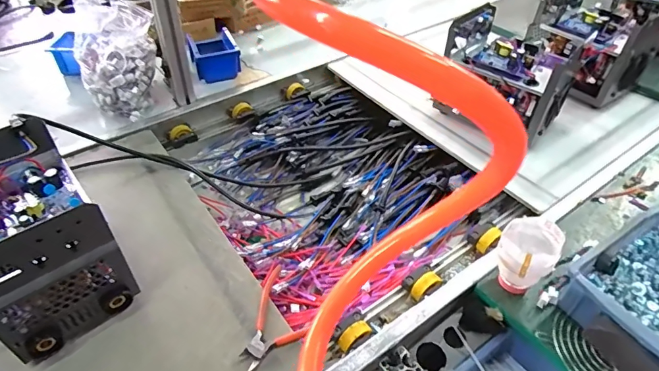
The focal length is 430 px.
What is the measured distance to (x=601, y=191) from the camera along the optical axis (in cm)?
76.0

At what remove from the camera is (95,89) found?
32.00 inches

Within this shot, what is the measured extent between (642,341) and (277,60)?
904 mm

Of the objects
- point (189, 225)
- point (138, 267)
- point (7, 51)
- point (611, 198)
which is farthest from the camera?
point (7, 51)

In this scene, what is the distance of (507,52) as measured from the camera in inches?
31.44

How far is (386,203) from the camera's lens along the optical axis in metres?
0.777

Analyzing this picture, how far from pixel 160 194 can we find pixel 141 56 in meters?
0.300

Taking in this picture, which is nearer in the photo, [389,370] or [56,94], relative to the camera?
[389,370]

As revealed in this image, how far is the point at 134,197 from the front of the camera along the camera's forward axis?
740 millimetres

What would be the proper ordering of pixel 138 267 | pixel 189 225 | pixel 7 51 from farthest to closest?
1. pixel 7 51
2. pixel 189 225
3. pixel 138 267

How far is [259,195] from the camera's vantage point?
82.4 centimetres

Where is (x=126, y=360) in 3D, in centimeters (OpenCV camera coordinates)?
(-25.6, 22.0, 53.0)

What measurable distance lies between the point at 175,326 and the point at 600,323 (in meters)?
0.531

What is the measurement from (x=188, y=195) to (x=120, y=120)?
0.283m

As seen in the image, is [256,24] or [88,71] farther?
[256,24]

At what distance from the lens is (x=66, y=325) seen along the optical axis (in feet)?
1.773

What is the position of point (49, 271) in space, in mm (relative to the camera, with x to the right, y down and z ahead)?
(-315, 96, 465)

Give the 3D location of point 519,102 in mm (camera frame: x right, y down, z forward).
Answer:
(350, -154, 807)

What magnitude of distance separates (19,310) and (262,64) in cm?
75.8

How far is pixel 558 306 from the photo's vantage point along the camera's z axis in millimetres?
591

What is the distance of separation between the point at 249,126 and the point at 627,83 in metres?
0.812

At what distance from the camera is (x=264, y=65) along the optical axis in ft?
3.445

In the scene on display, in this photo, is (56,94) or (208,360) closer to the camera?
(208,360)
